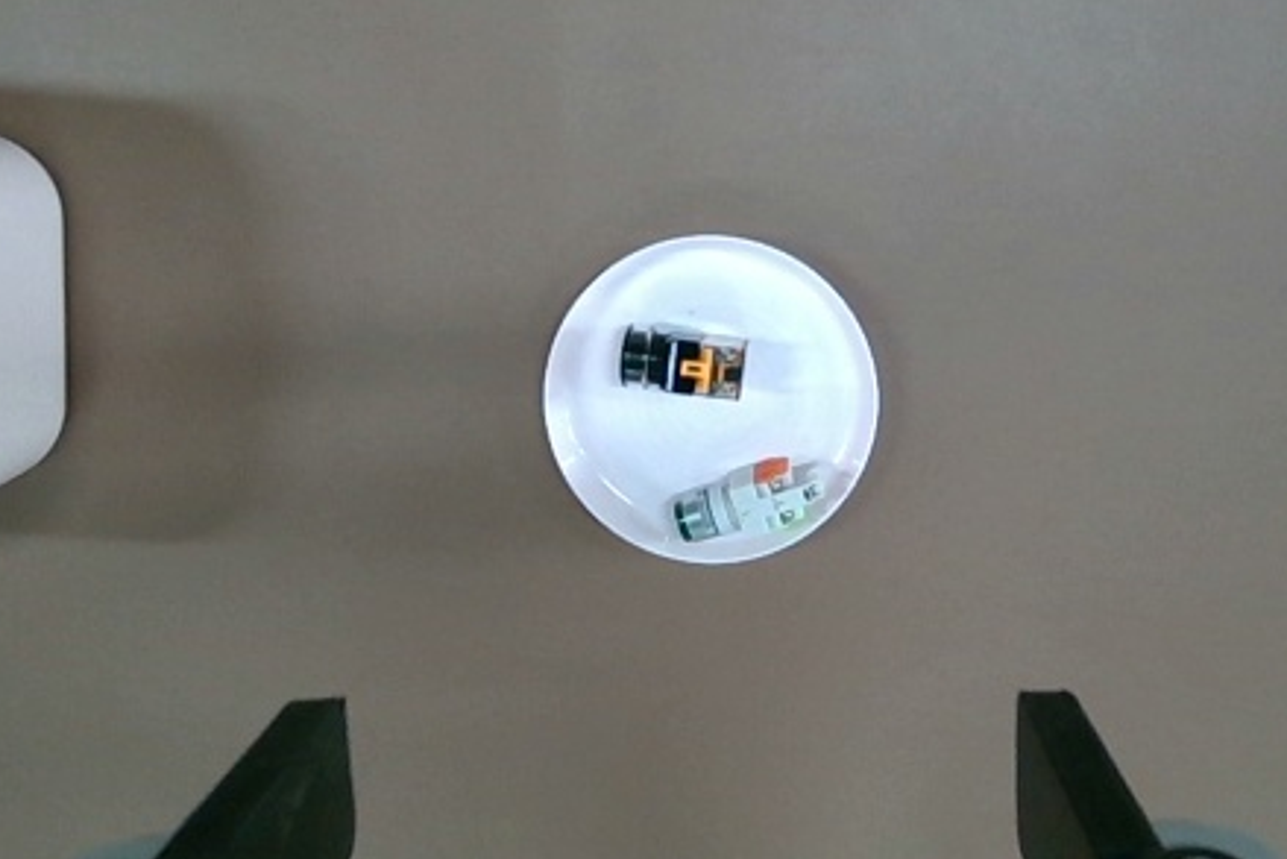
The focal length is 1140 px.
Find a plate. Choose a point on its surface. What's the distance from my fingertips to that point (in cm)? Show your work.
Where the fingertips would meet: pixel (682, 716), depth ≈ 16.4 cm
Plate: pixel (637, 447), depth ≈ 64.5 cm
Forward = object depth − fingertip depth = 64.5 − 16.4 = 48.1 cm
Right of the fingertips ≈ -5.7 cm
Down from the fingertips ≈ 2.2 cm
Straight-line distance = √(forward² + right² + down²) = √(48.1² + (-5.7)² + 2.2²) = 48.5 cm
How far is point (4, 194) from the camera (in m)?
0.579
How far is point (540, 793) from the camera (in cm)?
67.8
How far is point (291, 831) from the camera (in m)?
0.131
